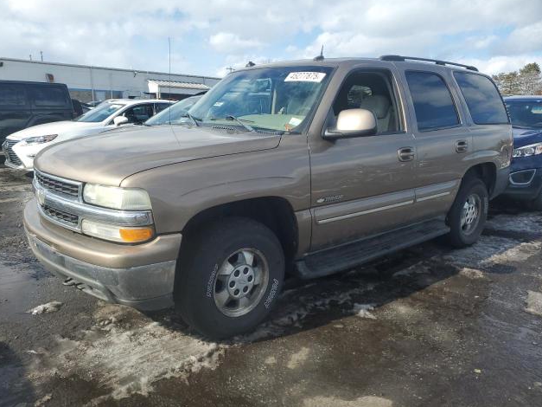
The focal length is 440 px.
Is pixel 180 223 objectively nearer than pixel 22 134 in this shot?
Yes

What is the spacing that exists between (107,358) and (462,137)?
381 centimetres

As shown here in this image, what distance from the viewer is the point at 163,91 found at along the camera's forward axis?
14.2 m

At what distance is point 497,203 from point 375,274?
4.32 metres

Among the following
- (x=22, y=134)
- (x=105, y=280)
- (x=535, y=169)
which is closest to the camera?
(x=105, y=280)

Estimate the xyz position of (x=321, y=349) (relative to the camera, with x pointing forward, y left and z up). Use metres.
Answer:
(2.95, -0.33, -0.97)

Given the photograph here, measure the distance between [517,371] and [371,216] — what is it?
4.83 feet

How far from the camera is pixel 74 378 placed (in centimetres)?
260

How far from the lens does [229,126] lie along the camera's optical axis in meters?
3.48

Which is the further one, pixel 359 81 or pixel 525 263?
pixel 525 263

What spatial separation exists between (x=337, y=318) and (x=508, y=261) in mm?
2430

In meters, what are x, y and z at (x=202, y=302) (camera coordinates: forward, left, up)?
(2.77, 0.43, -0.62)

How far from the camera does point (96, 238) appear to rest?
262 cm

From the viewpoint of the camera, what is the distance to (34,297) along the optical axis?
11.9 ft

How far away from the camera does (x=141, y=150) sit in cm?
278

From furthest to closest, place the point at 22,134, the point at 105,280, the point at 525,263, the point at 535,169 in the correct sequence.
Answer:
the point at 22,134 → the point at 535,169 → the point at 525,263 → the point at 105,280

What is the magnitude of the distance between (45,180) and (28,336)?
3.52 ft

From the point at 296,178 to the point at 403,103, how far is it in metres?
1.56

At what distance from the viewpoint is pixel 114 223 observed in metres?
2.50

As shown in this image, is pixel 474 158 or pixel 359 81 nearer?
pixel 359 81

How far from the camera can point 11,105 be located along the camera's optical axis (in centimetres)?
1104

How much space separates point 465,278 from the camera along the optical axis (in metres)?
4.24

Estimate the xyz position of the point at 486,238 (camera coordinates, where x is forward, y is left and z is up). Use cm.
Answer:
(551, -267, -43)
